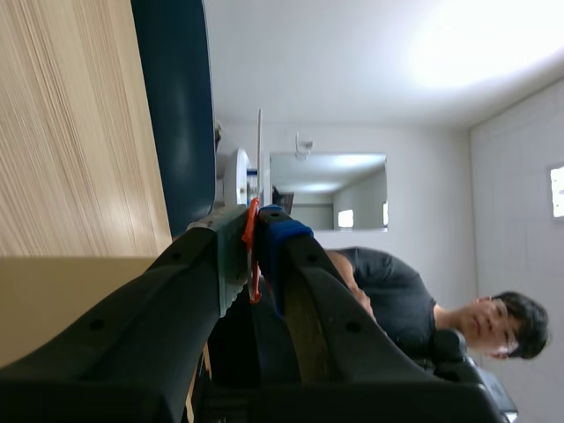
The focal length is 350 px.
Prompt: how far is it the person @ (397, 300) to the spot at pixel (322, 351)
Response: 1089 millimeters

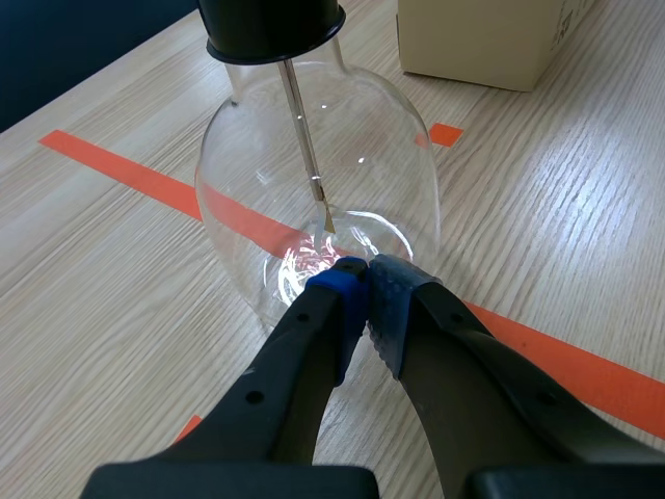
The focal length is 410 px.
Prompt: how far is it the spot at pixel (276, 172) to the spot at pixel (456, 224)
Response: 112 millimeters

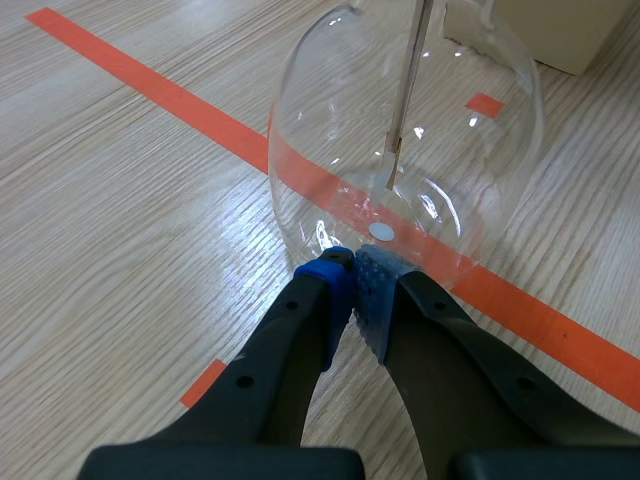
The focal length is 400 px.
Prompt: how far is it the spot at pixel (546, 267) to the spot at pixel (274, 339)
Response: 142 millimeters

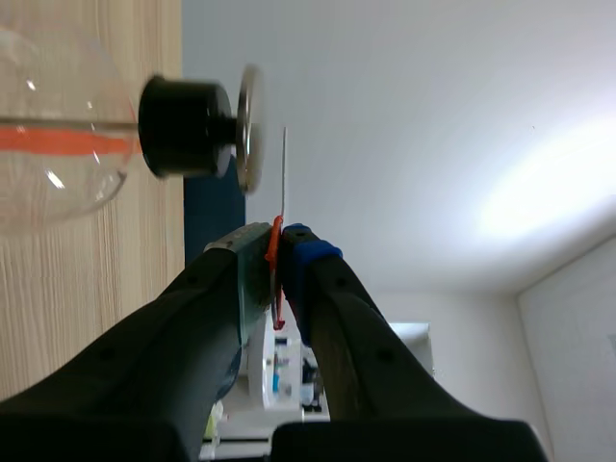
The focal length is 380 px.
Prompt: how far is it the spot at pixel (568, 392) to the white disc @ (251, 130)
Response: 2878 millimeters

